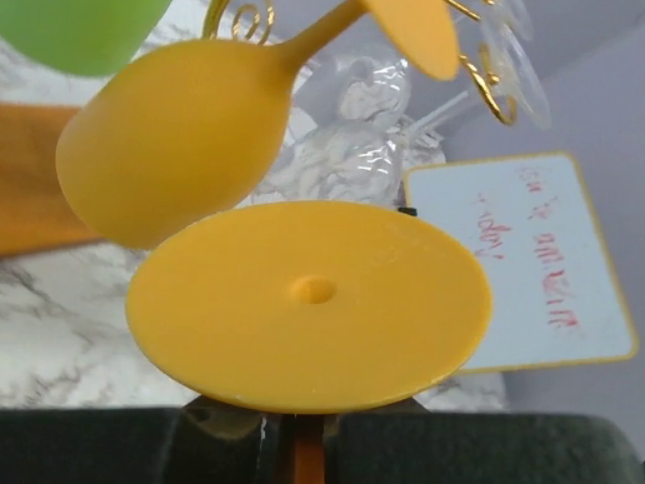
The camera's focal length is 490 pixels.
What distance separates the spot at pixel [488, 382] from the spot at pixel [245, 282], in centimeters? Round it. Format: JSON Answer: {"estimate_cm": 80}
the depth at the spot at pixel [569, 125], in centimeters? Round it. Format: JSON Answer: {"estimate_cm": 89}
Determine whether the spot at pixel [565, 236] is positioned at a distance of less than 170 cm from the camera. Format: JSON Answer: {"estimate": true}
